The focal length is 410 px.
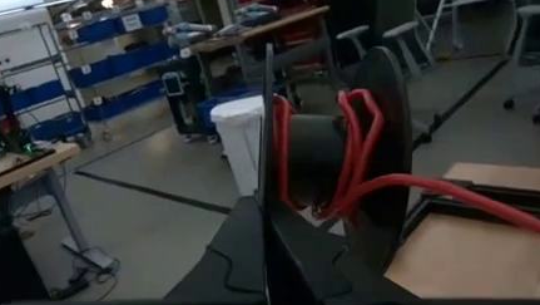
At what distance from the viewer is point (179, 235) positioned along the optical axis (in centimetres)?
246.1

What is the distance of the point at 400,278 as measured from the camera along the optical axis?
1.801ft

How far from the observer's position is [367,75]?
0.480 ft

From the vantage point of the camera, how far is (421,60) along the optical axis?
279.4 centimetres

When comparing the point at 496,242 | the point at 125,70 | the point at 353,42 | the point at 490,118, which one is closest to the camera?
the point at 496,242

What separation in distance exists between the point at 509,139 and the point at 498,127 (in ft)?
0.764

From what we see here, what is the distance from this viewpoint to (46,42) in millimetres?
4771

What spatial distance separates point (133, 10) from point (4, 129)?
3509mm

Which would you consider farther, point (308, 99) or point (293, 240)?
point (308, 99)

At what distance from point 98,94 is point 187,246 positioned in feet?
11.406

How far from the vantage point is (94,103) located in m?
5.011

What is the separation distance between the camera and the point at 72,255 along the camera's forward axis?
8.255ft

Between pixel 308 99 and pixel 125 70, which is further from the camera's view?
pixel 125 70

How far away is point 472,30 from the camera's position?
4.516 meters

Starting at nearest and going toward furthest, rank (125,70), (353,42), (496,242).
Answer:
(496,242)
(353,42)
(125,70)

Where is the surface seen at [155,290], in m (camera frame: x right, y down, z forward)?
(-0.575, 0.693, 1.995)

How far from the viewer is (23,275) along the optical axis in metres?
1.689

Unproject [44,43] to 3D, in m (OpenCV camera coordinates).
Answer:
(-2.792, -1.350, 4.755)

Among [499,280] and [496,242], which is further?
[496,242]

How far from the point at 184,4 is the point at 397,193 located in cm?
581.9

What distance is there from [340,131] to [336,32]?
3.825 metres

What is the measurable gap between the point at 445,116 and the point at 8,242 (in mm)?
2903

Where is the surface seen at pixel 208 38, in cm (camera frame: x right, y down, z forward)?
(-58.0, -106.7, 375.0)
